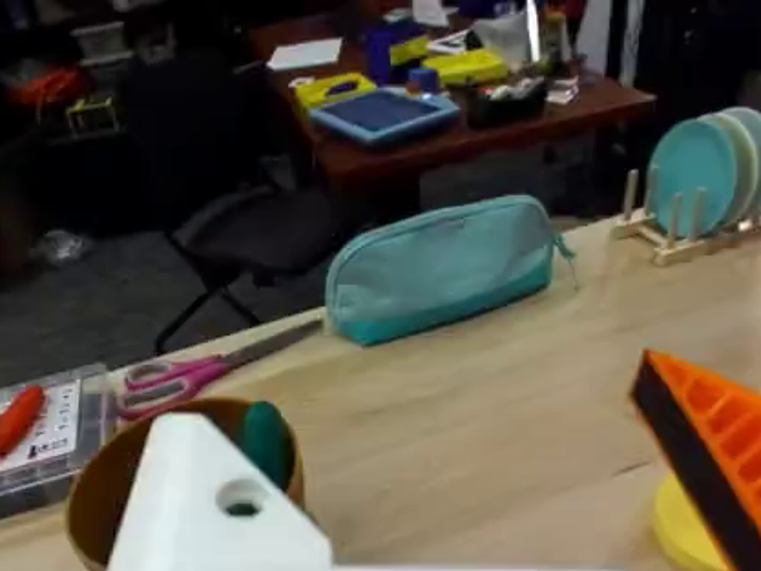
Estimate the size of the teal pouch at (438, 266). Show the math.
True size ~ 23.5 cm
Edge pixels: (327, 304), (552, 229)
Apparent size = sqrt((552 - 327)**2 + (304 - 229)**2) = 237 px
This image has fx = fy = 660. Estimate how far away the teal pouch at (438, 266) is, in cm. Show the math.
Distance from the camera = focal length * true size / apparent size = 660 * 23.5 / 237 = 65.4 cm
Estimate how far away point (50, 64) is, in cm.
379.0
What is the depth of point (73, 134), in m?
2.949
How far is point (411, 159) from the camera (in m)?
1.294
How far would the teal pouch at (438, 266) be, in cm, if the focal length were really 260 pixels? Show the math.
Distance from the camera = focal length * true size / apparent size = 260 * 23.5 / 237 = 25.8 cm
